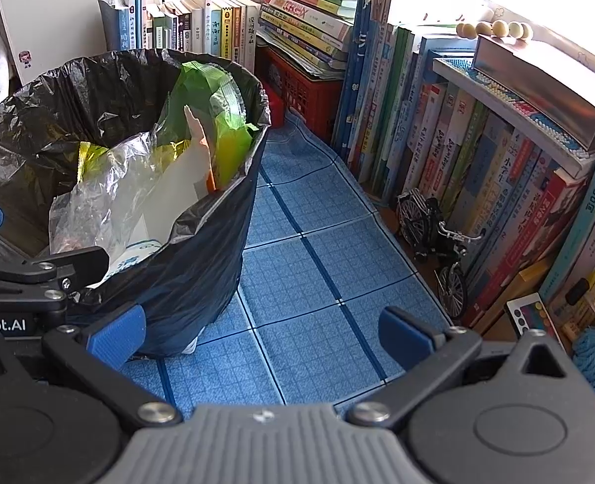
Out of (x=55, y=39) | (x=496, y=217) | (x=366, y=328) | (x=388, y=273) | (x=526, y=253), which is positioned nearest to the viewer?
(x=526, y=253)

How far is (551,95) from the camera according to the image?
0.261 meters

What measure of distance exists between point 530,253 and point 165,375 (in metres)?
0.383

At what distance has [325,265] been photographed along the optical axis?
18.08 inches

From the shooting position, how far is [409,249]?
48.3 cm

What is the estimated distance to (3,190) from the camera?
0.257 m

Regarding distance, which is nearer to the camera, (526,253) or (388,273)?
(526,253)

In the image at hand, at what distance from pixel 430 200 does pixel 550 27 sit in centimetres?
32.1

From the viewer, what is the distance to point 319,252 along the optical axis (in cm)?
47.1

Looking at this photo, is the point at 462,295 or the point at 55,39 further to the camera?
the point at 55,39

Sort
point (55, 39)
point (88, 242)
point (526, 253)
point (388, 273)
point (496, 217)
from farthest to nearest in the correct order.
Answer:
point (55, 39) → point (388, 273) → point (496, 217) → point (526, 253) → point (88, 242)

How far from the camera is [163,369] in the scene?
13.93 inches

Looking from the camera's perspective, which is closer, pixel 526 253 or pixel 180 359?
pixel 526 253

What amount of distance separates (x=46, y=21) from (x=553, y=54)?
878 millimetres

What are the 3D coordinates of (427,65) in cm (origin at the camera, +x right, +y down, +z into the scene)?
(15.4, -19.9, 37.2)

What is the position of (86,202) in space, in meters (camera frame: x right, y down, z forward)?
(-0.148, -0.026, 0.228)

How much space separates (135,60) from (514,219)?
0.435 meters

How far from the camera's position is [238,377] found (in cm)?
35.8

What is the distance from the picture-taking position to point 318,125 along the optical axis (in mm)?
564

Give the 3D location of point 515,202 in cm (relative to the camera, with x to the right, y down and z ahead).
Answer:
(22.6, -3.7, 33.2)

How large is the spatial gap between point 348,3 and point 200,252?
0.424 m

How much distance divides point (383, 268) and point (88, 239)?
1.138ft

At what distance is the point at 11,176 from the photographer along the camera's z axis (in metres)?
0.265
